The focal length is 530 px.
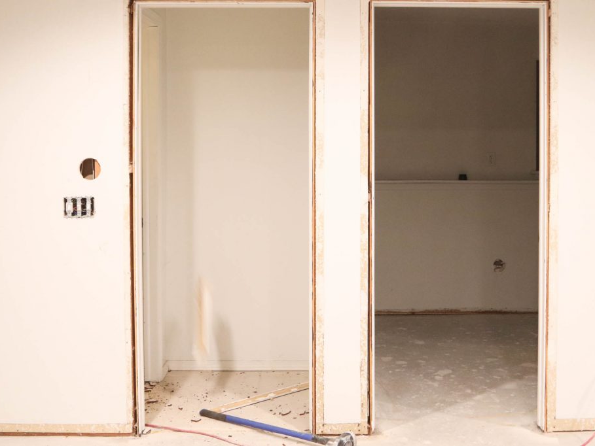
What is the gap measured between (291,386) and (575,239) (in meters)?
1.80

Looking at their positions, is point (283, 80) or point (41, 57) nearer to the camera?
point (41, 57)

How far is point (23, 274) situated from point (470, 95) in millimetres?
4314

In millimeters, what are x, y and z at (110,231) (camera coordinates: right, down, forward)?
(-889, 42, 2553)

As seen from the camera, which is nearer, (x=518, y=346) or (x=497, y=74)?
(x=518, y=346)

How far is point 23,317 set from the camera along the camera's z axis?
2.57 meters

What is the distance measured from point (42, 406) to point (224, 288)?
1.29 m

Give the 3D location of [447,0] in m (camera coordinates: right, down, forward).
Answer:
(0.72, -1.07, 2.54)

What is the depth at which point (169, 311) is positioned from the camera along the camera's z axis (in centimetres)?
355

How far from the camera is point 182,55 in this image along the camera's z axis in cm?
348

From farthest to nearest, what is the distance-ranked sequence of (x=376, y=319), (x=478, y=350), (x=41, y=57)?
(x=376, y=319)
(x=478, y=350)
(x=41, y=57)

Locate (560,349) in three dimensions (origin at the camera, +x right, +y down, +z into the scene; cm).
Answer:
(126, 61, 254)

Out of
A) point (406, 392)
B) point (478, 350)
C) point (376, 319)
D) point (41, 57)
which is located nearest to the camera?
point (41, 57)

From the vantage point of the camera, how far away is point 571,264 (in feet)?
8.32

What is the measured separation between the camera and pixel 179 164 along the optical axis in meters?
3.49

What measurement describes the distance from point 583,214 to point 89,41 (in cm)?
248

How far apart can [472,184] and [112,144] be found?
3.70 metres

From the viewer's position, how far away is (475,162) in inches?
209

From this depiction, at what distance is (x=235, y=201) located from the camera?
11.5ft

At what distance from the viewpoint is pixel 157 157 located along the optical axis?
3314mm

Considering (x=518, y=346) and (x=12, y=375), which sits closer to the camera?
(x=12, y=375)

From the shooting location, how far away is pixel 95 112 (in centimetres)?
253

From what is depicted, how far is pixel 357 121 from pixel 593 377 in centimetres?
167
